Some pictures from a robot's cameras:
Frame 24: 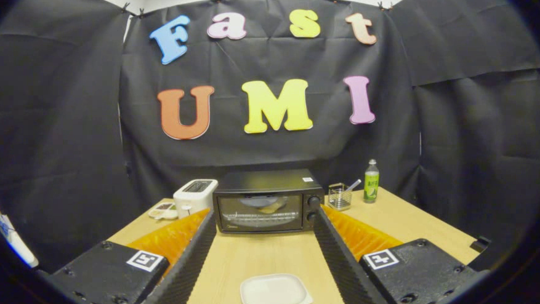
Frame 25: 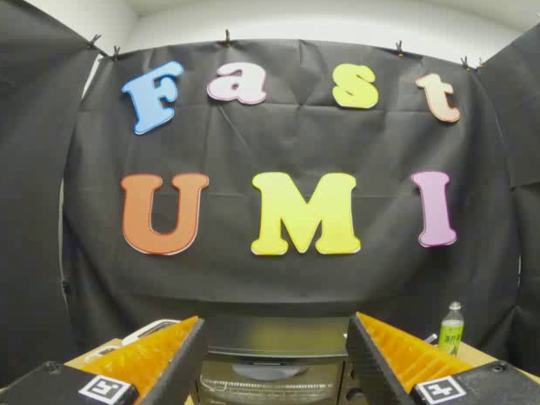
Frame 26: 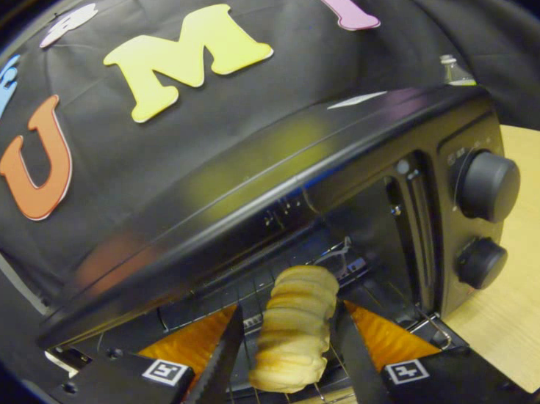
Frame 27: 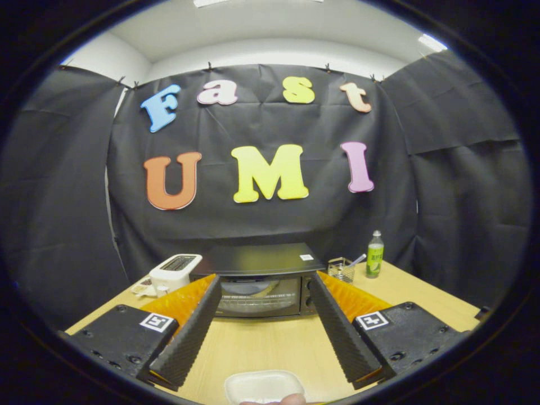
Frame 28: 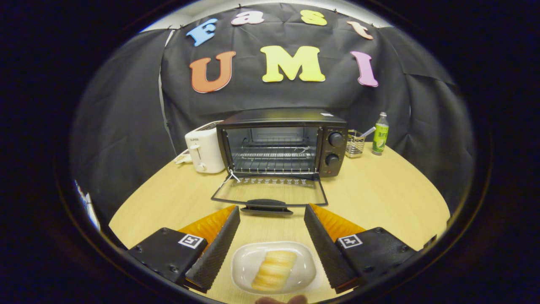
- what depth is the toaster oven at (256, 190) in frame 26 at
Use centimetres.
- The camera is 7.5cm from the toaster oven at (256, 190) in frame 26.
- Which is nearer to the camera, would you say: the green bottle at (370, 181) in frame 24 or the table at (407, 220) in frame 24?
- The table is in front.
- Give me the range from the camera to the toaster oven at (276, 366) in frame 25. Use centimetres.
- Somewhere near 37.3cm.
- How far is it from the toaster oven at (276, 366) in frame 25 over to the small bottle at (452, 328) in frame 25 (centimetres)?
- That's roughly 45.0cm.
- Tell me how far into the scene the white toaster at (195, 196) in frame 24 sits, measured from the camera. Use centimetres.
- About 59.5cm from the camera.
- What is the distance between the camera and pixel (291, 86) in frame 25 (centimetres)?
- 101.8cm.
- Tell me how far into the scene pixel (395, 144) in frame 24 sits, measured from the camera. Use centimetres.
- Around 101.0cm.
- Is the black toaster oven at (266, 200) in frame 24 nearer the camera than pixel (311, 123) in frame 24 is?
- yes
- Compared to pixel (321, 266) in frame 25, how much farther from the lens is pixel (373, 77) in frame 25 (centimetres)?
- Roughly 20.2cm farther from the camera.
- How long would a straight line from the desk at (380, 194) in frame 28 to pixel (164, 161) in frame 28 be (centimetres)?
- 112.0cm or so.
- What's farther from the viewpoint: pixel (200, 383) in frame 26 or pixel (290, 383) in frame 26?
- It's pixel (290, 383) in frame 26.
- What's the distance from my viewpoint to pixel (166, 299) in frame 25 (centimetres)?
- 77.3cm from the camera.
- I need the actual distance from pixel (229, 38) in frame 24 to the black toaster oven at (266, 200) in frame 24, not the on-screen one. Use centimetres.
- Close to 97.5cm.
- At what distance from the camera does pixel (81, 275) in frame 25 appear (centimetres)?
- 80.8cm, roughly.
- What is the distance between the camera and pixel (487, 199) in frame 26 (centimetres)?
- 7.2cm.
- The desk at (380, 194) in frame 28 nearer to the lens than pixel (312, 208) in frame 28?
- no
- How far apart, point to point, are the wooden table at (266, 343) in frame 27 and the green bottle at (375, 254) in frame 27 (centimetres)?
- Approximately 48.0cm.
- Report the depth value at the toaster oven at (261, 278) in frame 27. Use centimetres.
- 36.7cm or so.
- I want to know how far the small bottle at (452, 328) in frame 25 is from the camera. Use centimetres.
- I'd say 51.1cm.
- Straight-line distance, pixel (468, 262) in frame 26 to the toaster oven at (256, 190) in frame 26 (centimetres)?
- Just about 13.5cm.
